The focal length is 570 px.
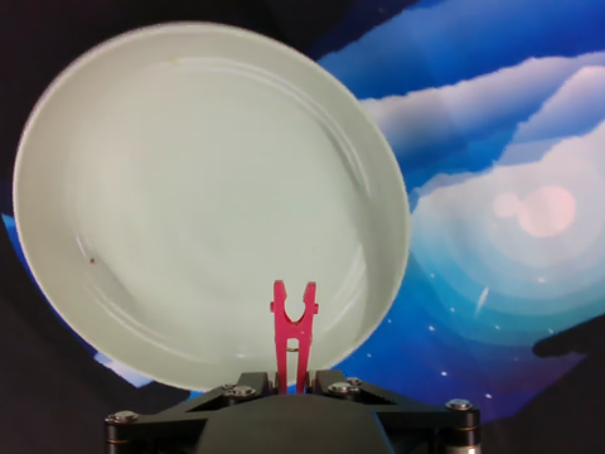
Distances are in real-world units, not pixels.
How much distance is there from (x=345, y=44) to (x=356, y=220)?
8.9 cm

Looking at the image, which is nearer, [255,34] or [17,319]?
[255,34]

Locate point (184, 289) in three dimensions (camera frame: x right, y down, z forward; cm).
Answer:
(-6.9, 3.7, 33.2)

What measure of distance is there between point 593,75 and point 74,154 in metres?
0.257

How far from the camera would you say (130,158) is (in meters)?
0.299

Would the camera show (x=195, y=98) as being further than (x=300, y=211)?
No

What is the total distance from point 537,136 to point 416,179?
0.062 metres

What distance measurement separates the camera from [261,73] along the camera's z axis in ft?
0.885

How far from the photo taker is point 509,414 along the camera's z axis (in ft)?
1.188

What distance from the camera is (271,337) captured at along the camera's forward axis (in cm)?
33.7

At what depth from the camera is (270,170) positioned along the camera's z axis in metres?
0.299

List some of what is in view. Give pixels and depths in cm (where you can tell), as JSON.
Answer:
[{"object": "clamp", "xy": [291, 331]}, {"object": "pale green plate", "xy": [140, 150], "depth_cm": 29.8}]

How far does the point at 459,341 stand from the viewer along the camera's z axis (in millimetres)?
341

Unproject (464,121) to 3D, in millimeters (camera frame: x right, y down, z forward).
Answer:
(81, -52, 286)

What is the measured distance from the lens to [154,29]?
250mm

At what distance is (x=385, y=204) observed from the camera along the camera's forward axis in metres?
0.285

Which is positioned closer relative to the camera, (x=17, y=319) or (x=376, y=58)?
(x=376, y=58)
